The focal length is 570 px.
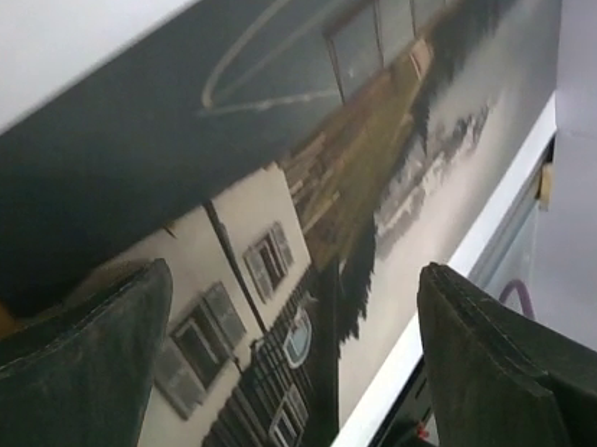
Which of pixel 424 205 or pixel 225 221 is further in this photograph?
pixel 424 205

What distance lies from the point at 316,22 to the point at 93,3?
7.8 centimetres

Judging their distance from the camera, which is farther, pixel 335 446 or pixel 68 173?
pixel 335 446

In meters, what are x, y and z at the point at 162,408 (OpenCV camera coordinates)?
(-0.040, 0.055, 0.169)

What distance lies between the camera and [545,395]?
67 millimetres

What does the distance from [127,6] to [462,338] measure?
9.6 cm

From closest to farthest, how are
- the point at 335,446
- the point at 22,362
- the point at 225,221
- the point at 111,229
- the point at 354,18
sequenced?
the point at 22,362 < the point at 111,229 < the point at 225,221 < the point at 354,18 < the point at 335,446

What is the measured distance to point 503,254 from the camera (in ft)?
1.525

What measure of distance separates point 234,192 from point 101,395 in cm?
7.8

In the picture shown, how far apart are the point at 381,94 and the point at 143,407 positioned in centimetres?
14.5

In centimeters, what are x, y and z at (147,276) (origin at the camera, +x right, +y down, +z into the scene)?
(-3.5, 1.2, 13.2)

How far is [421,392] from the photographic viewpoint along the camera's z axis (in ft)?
1.226

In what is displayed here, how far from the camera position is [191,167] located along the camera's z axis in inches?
5.89

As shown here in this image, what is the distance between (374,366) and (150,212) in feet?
0.618

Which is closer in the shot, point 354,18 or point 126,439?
point 126,439

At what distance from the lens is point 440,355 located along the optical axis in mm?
120

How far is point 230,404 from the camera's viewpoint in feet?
0.647

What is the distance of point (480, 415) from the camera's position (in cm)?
9.2

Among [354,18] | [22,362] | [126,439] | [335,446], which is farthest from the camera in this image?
[335,446]

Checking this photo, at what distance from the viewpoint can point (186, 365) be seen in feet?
0.565

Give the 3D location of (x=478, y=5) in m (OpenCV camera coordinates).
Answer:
(0.087, -0.106, 0.267)

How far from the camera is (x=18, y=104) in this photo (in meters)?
0.109
